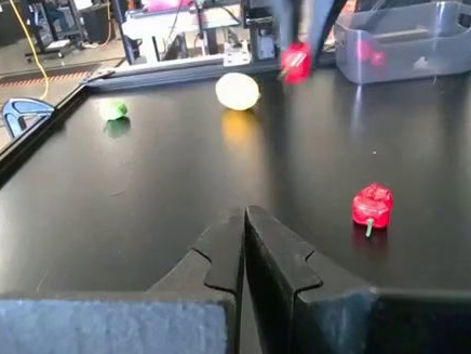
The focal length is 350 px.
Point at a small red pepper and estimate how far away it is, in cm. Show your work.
Pixel: (374, 201)
Opposite edges: (353, 219), (392, 198)
Span in pixels = sqrt((392 - 353)**2 + (219 - 198)**2) = 44 px
Physical span ~ 3.3 cm
Depth = focal length * physical span / span in pixels = 350 * 3.3 / 44 = 26.2 cm
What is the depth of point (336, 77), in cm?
56.9
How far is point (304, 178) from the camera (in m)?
0.342
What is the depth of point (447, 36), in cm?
57.9
